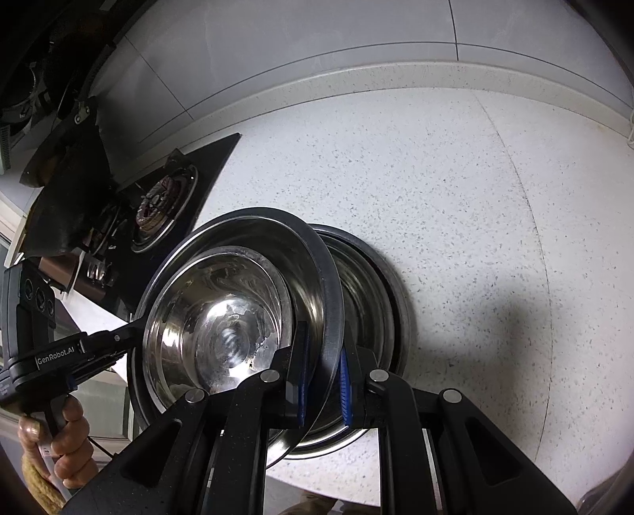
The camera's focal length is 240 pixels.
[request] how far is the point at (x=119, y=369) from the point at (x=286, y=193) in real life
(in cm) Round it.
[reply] approximately 38 cm
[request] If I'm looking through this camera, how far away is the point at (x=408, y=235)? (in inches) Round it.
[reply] approximately 9 in
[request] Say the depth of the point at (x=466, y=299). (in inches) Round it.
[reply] approximately 7 in
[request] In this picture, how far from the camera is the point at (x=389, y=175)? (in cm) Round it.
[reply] approximately 26 cm
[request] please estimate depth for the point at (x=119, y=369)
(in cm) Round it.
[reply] approximately 28 cm
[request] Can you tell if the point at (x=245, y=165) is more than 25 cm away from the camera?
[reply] yes
